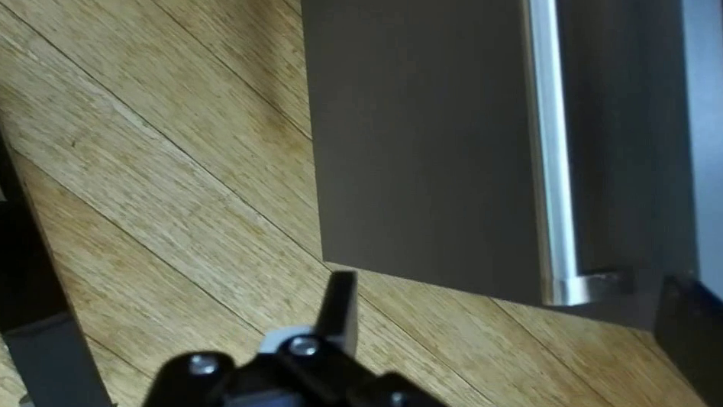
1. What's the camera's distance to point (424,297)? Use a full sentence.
From the lens, point (424,297) is about 91 centimetres away.
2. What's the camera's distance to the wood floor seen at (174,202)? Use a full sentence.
From the lens, the wood floor seen at (174,202) is about 81 centimetres away.
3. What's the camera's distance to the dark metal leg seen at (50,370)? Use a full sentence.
From the lens, the dark metal leg seen at (50,370) is about 66 centimetres away.
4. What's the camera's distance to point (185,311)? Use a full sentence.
From the lens, point (185,311) is about 81 centimetres away.
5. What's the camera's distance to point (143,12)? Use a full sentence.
From the lens, point (143,12) is about 81 centimetres away.
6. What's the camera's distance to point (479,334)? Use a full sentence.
From the lens, point (479,334) is about 94 centimetres away.
